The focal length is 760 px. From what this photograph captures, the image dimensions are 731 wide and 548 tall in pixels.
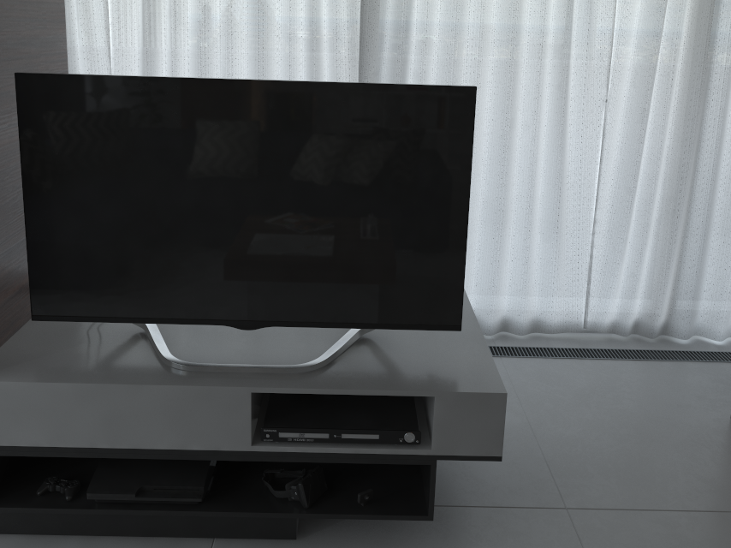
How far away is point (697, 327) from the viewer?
3.71 m

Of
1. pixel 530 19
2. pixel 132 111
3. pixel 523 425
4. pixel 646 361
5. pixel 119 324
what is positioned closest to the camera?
pixel 132 111

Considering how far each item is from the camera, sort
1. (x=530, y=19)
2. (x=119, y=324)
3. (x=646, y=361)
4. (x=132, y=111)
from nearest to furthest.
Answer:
(x=132, y=111), (x=119, y=324), (x=530, y=19), (x=646, y=361)

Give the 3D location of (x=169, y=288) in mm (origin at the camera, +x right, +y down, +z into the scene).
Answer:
(-557, 41, 2159)

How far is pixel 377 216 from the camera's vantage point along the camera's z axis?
2098mm

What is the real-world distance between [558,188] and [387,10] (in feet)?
3.63

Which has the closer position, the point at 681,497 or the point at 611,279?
the point at 681,497

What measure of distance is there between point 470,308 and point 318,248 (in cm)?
72

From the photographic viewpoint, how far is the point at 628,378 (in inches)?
129

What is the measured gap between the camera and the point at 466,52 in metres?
3.26

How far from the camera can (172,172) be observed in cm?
205

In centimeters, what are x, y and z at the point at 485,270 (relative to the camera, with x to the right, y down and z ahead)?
(56, -2, 356)

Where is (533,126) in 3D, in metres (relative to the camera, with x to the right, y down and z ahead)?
(0.75, -0.66, 3.33)

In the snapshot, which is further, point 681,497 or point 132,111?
point 681,497

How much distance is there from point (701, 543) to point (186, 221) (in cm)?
175

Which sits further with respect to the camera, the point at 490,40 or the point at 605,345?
the point at 605,345

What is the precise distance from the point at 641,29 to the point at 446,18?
2.84 ft

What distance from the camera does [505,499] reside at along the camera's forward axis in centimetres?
247

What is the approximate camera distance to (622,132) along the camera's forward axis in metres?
3.39

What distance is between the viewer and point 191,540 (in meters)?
2.24

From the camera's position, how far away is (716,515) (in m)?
2.43

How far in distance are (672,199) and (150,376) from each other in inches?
98.3

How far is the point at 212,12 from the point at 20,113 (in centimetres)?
142
